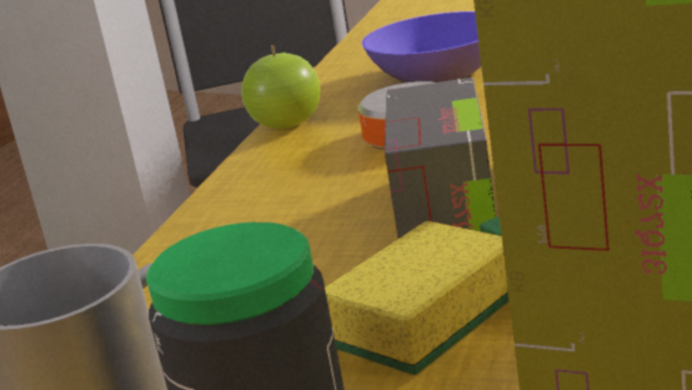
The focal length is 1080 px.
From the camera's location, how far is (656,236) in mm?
396

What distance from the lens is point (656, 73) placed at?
37.1 centimetres

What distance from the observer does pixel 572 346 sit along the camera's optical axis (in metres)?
0.431

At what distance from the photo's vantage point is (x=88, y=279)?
585 mm

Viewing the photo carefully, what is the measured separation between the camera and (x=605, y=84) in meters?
0.380

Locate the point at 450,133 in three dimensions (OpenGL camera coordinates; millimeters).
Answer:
(69, 41, -720)

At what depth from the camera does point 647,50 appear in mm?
369

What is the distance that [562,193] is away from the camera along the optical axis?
0.405 metres

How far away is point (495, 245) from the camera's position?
64.2cm

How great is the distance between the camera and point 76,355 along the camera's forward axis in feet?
1.670
